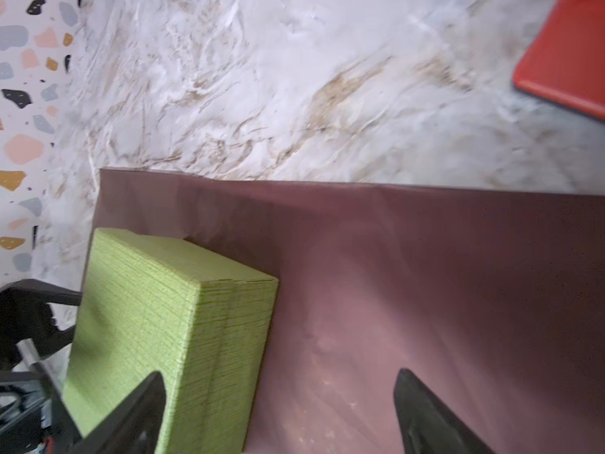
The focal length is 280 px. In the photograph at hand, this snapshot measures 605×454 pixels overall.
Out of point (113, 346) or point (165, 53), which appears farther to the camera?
point (165, 53)

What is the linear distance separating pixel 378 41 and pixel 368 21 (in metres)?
0.02

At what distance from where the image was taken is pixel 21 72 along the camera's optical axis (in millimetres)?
499

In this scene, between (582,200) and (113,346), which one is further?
(113,346)

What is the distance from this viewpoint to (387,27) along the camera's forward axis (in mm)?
180

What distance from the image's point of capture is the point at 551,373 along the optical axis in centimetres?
12.6

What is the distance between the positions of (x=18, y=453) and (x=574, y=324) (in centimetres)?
57.8

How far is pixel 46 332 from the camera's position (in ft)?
0.73

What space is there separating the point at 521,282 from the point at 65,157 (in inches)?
25.02

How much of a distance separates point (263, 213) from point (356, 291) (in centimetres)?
9.0

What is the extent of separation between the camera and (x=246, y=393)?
0.19m

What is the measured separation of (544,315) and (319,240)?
11.5 cm

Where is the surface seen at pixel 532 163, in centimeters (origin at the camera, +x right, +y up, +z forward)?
(10.6, 2.7, 13.7)

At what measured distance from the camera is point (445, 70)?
160 mm

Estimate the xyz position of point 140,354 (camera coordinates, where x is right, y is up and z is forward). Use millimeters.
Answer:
(-95, -70, 153)

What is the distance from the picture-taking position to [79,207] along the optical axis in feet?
1.33

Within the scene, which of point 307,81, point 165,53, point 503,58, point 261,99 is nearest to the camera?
point 503,58

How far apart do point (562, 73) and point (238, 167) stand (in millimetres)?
198

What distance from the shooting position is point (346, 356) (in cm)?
17.0

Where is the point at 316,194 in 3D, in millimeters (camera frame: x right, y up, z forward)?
(9, 21, 193)

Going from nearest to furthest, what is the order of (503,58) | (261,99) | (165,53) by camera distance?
(503,58) < (261,99) < (165,53)

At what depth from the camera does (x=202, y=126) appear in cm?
26.8

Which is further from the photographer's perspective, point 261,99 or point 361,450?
point 261,99
